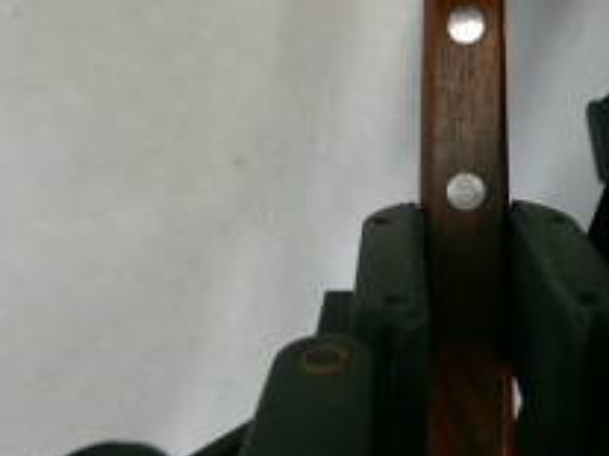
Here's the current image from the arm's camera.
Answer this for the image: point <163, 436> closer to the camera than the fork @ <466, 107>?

No

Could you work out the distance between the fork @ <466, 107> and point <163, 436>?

10.9 cm

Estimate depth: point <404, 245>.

8.3 cm

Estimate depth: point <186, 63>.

15.1 cm

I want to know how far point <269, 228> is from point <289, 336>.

2.6 cm

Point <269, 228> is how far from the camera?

15.4 cm

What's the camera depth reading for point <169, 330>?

15.4 cm

